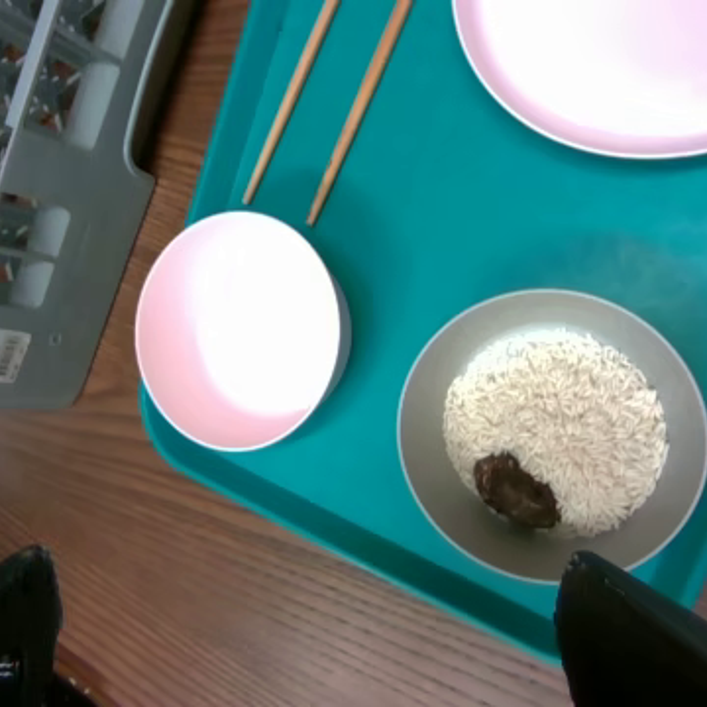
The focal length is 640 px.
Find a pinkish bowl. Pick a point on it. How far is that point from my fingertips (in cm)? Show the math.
Where the fingertips would meet: pixel (303, 585), depth ≈ 9.5 cm
Pinkish bowl: pixel (242, 315), depth ≈ 35.9 cm
Ahead = object depth − fingertip depth = 35.9 − 9.5 = 26.4 cm
Right of the fingertips ≈ -3.5 cm
Down from the fingertips ≈ -5.5 cm
Straight-line distance = √(ahead² + right² + down²) = √(26.4² + (-3.5)² + (-5.5)²) = 27.2 cm
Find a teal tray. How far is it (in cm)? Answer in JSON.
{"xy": [478, 213], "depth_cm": 31.4}
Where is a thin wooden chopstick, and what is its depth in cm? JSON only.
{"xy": [381, 55], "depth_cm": 33.3}
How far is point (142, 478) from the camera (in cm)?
40.5
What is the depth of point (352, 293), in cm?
34.2
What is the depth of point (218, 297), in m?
0.36
